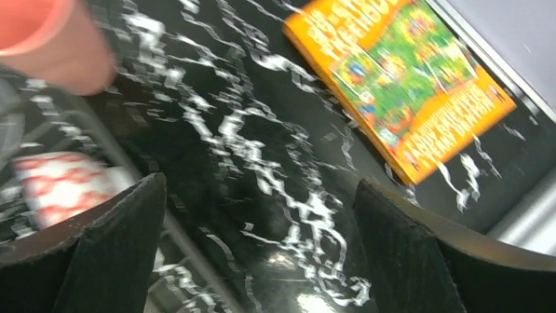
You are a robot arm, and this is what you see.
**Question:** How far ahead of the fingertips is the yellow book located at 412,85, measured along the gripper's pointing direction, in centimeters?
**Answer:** 18.6 cm.

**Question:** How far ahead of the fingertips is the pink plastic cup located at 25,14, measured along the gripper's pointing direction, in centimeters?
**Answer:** 19.8 cm.

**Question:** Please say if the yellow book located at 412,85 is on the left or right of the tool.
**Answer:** Right.

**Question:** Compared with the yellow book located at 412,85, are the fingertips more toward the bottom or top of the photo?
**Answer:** Bottom.

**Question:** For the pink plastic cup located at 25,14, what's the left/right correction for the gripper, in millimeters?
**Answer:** Left by 198 mm.

